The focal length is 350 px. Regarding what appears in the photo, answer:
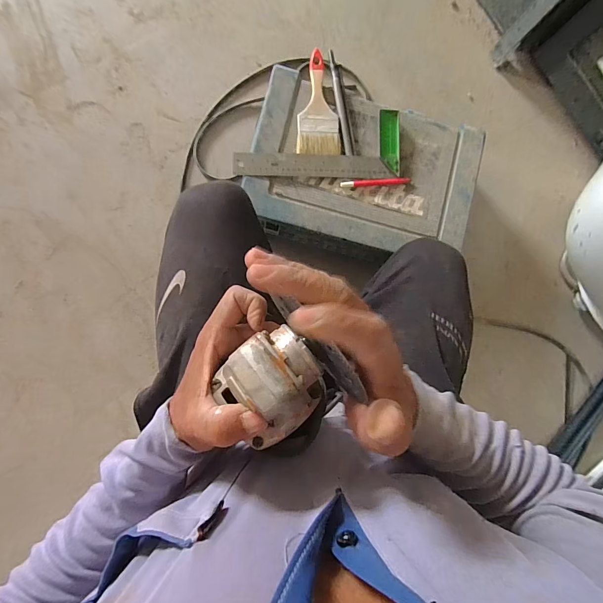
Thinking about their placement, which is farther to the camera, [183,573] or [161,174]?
[161,174]

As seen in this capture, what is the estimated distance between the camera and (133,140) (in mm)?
712

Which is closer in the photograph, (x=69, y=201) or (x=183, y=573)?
(x=183, y=573)

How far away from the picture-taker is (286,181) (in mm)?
627

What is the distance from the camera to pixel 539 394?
0.769 m

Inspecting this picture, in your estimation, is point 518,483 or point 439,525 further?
point 518,483

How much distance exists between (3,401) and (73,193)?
0.417 meters

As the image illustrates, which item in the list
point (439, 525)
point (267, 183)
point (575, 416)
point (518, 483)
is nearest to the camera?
point (439, 525)

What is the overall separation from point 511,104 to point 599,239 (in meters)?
0.427

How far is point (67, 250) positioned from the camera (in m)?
0.681

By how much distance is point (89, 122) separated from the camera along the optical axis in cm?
70.1

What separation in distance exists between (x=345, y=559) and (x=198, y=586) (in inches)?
2.99

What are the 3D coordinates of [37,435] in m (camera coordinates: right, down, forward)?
(-0.493, 0.251, 0.645)

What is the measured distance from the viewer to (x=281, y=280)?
0.580 ft

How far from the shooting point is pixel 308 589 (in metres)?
0.166

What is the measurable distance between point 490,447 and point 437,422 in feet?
0.220

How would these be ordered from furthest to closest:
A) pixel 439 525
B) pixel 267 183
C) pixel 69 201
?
pixel 69 201, pixel 267 183, pixel 439 525

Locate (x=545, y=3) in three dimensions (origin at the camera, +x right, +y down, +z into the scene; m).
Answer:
(0.475, -0.579, 0.672)

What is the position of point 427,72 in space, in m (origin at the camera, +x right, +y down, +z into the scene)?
(0.287, -0.522, 0.789)

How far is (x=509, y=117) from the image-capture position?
784 millimetres

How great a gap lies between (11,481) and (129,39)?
89.9cm

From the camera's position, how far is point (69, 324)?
26.40 inches

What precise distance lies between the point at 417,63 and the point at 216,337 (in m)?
0.845
